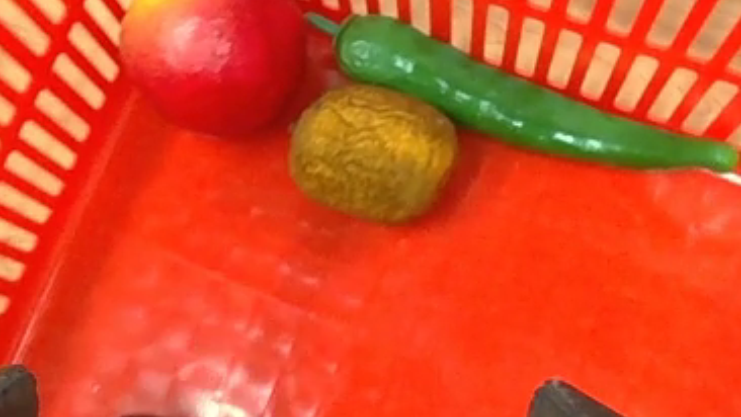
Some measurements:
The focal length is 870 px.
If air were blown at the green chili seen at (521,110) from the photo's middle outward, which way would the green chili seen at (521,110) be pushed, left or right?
Right.
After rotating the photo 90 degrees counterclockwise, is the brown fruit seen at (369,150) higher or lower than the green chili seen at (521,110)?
Lower.
